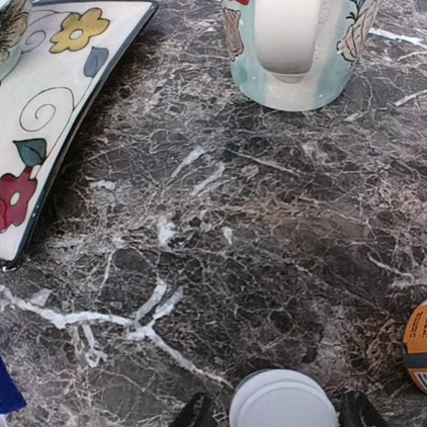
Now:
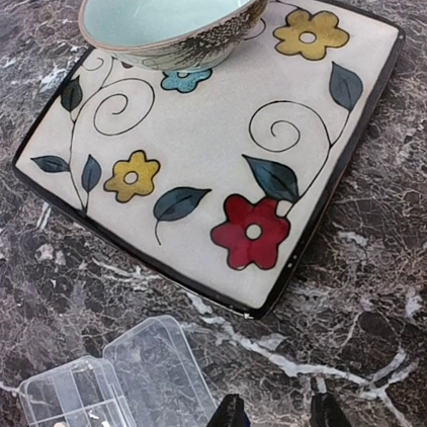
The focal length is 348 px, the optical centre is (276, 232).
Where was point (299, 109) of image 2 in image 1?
[58, 91]
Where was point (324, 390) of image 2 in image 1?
[91, 337]
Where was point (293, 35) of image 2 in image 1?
[65, 36]
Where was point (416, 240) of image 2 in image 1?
[164, 171]
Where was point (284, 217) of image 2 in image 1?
[34, 178]
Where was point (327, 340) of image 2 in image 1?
[86, 285]
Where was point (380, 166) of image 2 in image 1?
[130, 118]
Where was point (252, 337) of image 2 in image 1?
[26, 297]
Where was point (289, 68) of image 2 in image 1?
[58, 62]
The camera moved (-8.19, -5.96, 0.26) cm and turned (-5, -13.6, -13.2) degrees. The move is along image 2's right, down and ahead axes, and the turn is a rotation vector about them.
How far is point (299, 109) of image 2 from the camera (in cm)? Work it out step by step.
Same point in image 1: (58, 91)
Lens distortion: too large to triangulate
Depth ~ 19.1 cm
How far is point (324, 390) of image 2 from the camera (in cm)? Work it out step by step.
Same point in image 1: (91, 337)
Lens distortion: too large to triangulate
Depth ~ 16.0 cm
